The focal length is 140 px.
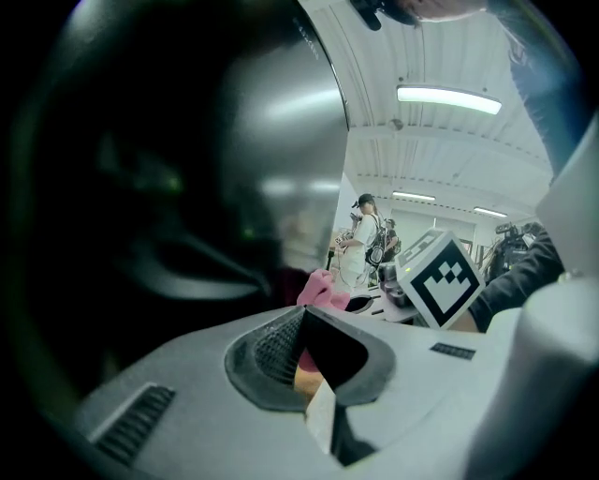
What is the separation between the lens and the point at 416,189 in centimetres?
318.1

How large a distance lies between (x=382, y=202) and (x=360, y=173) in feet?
5.91

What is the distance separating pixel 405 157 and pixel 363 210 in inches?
83.43

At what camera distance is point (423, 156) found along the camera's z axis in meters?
2.06

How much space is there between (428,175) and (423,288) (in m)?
4.11

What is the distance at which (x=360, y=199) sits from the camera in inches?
62.32

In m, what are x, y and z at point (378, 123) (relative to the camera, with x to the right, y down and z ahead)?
(1.211, -1.811, 1.757)

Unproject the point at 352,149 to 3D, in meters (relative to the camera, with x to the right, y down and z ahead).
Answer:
(1.055, -1.856, 2.679)

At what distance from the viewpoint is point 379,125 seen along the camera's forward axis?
1781 mm

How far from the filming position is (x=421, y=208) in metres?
4.07

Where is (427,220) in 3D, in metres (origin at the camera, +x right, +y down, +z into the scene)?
(4.310, -0.522, 3.979)

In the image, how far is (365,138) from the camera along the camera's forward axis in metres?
1.98

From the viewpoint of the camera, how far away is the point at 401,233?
446.5cm

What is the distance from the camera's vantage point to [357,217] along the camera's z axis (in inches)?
62.46

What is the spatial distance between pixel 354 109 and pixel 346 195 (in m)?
3.98

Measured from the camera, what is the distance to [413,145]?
6.337 ft
